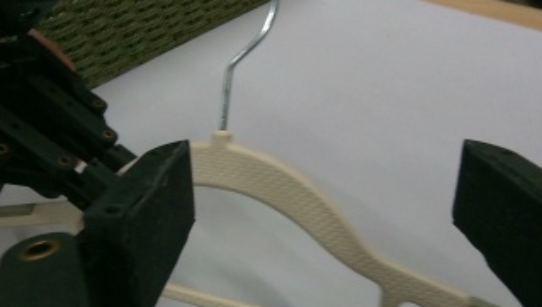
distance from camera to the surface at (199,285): 215 mm
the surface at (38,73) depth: 183 mm
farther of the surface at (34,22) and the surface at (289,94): the surface at (289,94)
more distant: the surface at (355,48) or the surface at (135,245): the surface at (355,48)
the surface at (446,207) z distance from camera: 231 mm
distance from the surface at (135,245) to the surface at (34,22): 161 mm
